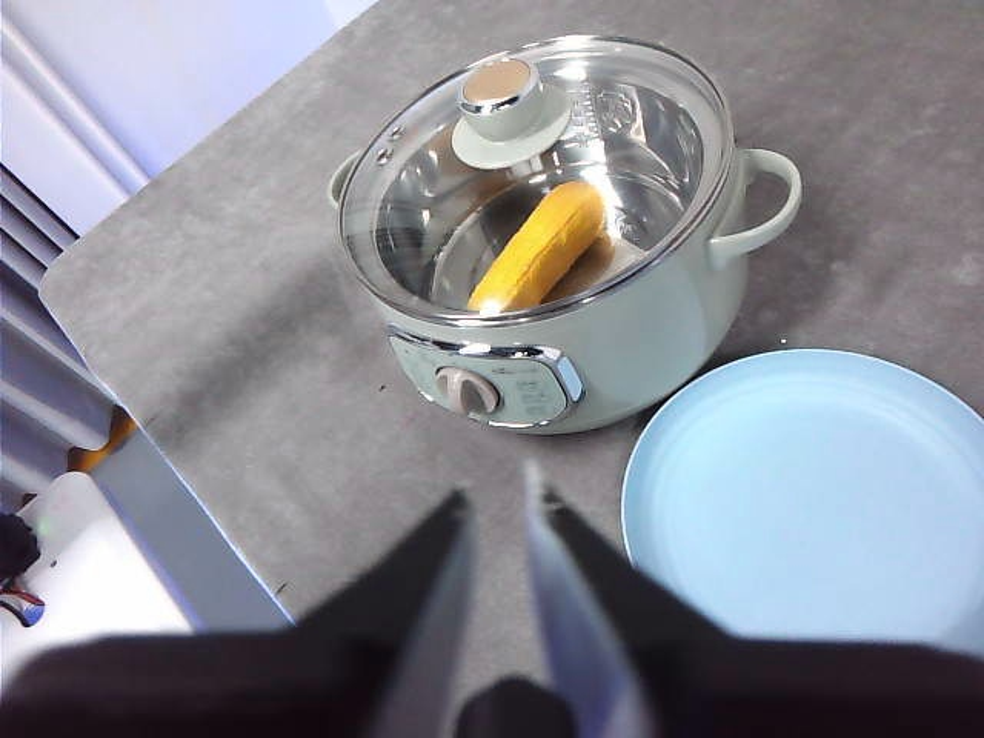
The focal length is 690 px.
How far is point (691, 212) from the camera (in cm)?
36.2
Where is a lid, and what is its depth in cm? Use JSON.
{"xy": [620, 116], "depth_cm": 46.3}
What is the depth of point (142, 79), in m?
1.290
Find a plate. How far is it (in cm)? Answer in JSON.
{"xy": [804, 485], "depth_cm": 39.6}
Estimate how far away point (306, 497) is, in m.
0.501
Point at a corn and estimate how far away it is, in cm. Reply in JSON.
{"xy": [565, 222], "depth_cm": 44.5}
